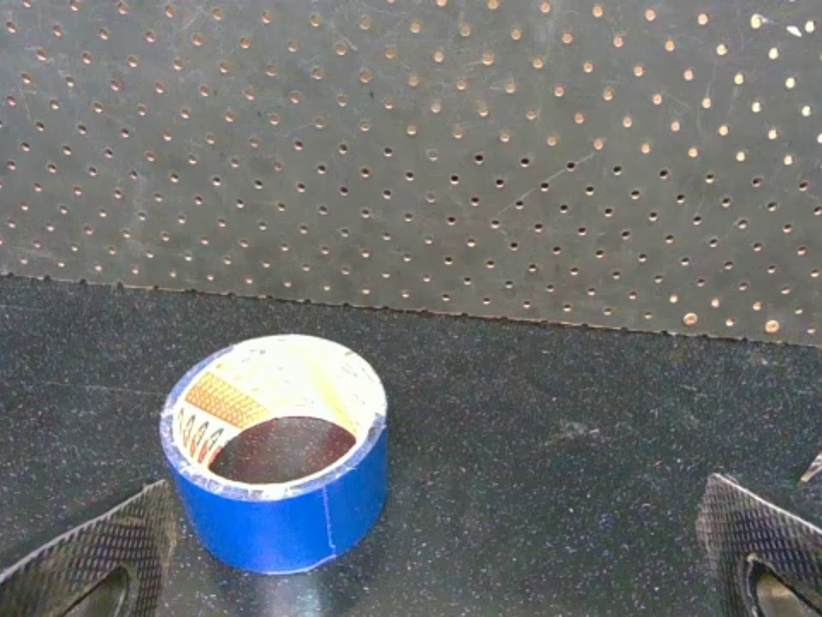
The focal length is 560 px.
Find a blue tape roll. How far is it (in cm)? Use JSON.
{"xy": [276, 528], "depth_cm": 20.9}
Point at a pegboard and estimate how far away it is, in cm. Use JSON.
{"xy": [690, 165], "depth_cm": 30.3}
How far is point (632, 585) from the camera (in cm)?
22.5
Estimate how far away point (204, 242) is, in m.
0.365
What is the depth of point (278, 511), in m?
0.204
